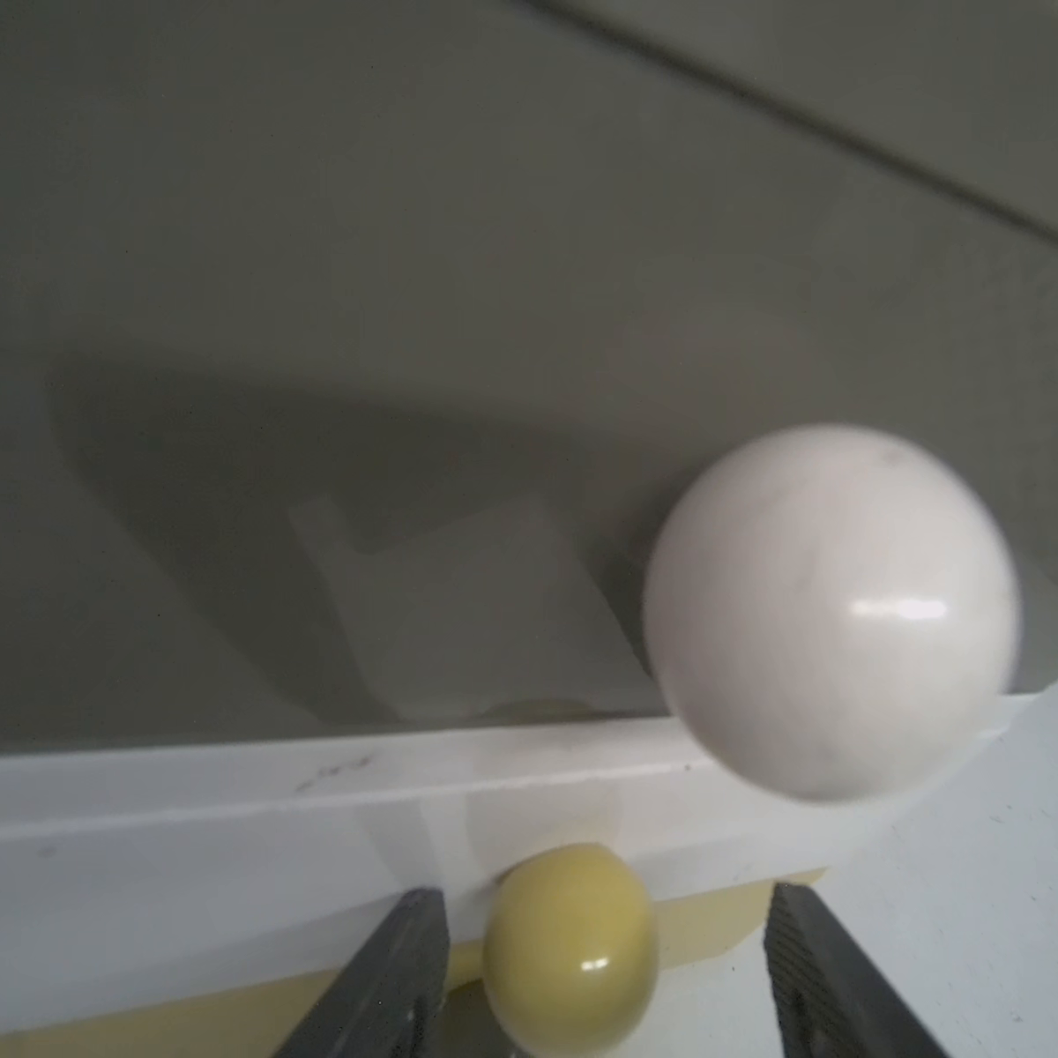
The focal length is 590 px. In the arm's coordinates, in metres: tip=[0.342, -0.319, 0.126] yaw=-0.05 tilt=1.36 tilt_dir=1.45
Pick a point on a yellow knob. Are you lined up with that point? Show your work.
Yellow knob: pixel (570, 949)
Going straight down, the gripper lands at: (578, 901)
Offset right in the picture ≈ -0.001 m
Offset up in the picture ≈ -0.006 m
Picture right, in the arm's axes = (cos(yaw), sin(yaw)) = (cos(-0.05), sin(-0.05)) = (0.999, -0.050)
Picture up, in the arm's axes = (-sin(yaw), cos(yaw)) = (0.050, 0.999)
Move = offset right × picture right + offset up × picture up = -0.001 × (0.999, -0.050) + (-0.006) × (0.050, 0.999) = (-0.001, -0.006) m
New position = tip + move = (0.342, -0.319) + (-0.001, -0.006) = (0.341, -0.325) m
Distance to move = √((-0.001)² + (-0.006)²) = 0.006 m
Lined up (within 0.02 m)? 0.006 < 0.02, so yes
